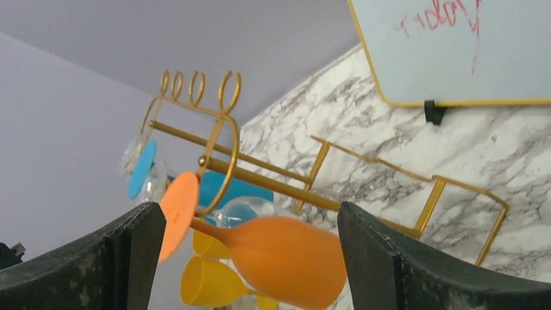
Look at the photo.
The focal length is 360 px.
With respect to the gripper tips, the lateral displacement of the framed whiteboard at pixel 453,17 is 228 mm right.
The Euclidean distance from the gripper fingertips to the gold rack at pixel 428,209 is 367 mm.
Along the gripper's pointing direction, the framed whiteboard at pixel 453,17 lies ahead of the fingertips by 312 mm.
